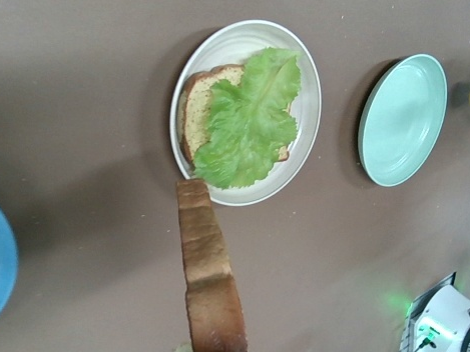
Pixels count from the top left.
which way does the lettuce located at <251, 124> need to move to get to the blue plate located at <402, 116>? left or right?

right

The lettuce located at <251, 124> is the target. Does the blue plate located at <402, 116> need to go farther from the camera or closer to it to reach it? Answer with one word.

closer

